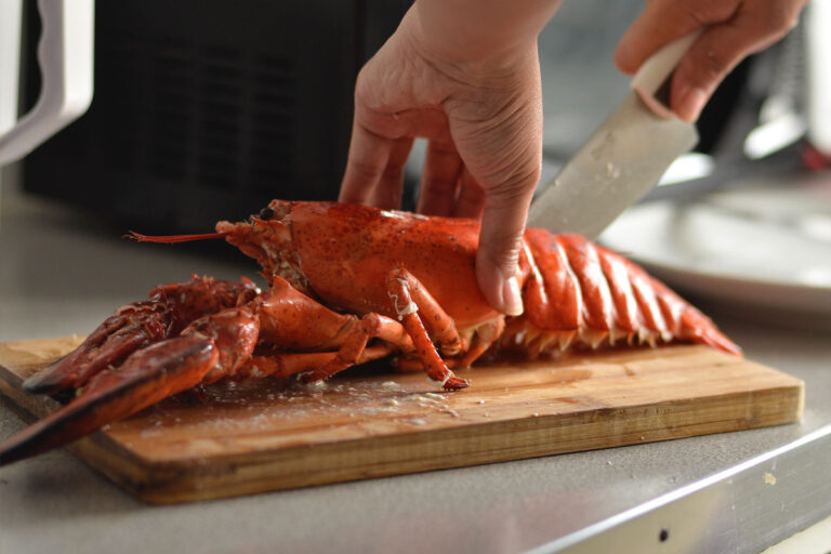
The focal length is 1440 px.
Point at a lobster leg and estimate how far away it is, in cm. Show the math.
Position in the image: (302, 361)
Endpoints: (235, 373), (393, 348)
Apparent size = sqrt((393 - 235)^2 + (373 - 348)^2) = 160 px
Real size ≈ 6.6 cm
Distance from the camera = focal length * real size / apparent size = 1440 * 6.6 / 160 = 59.4 cm
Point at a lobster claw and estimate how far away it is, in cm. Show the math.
Position in the image: (102, 348)
Endpoints: (29, 392), (163, 312)
Apparent size = sqrt((163 - 29)^2 + (392 - 312)^2) = 156 px
Real size ≈ 6.1 cm
Distance from the camera = focal length * real size / apparent size = 1440 * 6.1 / 156 = 56.3 cm
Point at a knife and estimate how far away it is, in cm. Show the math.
Position in the image: (619, 153)
Endpoints: (558, 231), (699, 31)
Apparent size = sqrt((699 - 558)^2 + (231 - 31)^2) = 245 px
Real size ≈ 12.2 cm
Distance from the camera = focal length * real size / apparent size = 1440 * 12.2 / 245 = 71.7 cm
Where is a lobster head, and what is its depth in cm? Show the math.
Position in the image: (364, 254)
Endpoints: (216, 228), (474, 274)
Apparent size = sqrt((474 - 216)^2 + (274 - 228)^2) = 262 px
Real size ≈ 11.5 cm
Distance from the camera = focal length * real size / apparent size = 1440 * 11.5 / 262 = 63.2 cm
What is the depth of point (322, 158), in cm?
76.4
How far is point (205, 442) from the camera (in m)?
0.52
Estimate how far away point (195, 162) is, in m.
0.81
